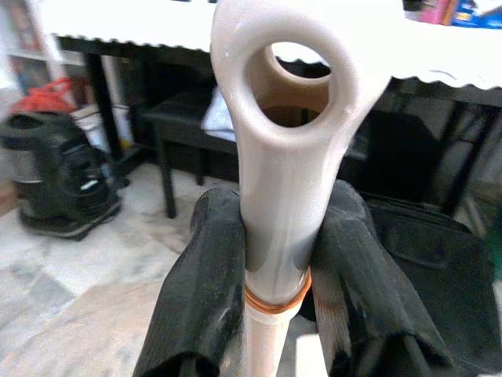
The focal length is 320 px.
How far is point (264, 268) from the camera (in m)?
0.09
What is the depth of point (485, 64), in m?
0.70
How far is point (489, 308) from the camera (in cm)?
72.0
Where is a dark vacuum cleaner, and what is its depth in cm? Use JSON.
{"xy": [63, 180], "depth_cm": 100.1}
